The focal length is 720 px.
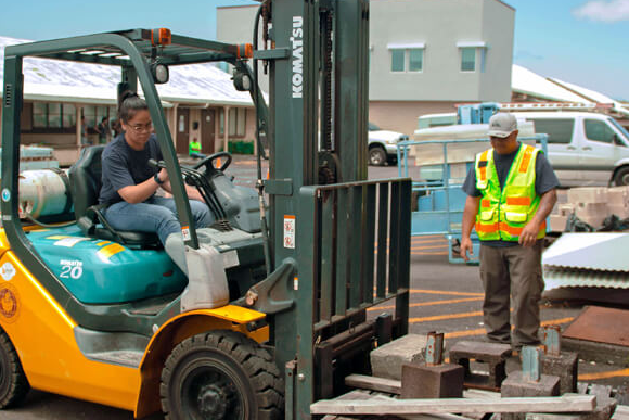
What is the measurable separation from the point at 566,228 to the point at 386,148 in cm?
1984

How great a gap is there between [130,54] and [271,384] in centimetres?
198

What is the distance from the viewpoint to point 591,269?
7791 millimetres

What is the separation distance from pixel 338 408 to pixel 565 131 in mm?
17744

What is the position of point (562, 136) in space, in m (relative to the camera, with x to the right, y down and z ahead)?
(6.71, -2.00, 19.81)

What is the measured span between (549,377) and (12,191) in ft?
11.6

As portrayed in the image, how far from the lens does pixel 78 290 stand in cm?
460

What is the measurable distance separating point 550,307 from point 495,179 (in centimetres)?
291

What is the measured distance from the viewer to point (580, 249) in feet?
25.1

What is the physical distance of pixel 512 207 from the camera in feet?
18.4

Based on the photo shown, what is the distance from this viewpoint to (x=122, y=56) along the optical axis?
5.36 metres

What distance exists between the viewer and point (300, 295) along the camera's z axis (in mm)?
3720

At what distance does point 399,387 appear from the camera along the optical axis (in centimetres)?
384

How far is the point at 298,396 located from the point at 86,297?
165 cm

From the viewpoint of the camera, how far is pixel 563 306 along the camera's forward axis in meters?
8.05

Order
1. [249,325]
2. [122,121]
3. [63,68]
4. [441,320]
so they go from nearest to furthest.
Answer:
[249,325] < [122,121] < [441,320] < [63,68]

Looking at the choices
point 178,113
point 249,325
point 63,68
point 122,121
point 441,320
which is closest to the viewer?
point 249,325

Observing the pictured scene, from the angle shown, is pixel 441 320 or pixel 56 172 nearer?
pixel 56 172

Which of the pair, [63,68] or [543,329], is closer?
[543,329]

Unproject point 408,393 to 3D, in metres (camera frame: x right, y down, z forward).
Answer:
(0.47, 0.92, 3.62)

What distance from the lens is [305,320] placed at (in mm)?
3714

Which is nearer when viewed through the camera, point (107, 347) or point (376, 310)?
point (107, 347)

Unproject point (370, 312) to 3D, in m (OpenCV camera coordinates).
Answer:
(0.58, 1.06, 7.56)
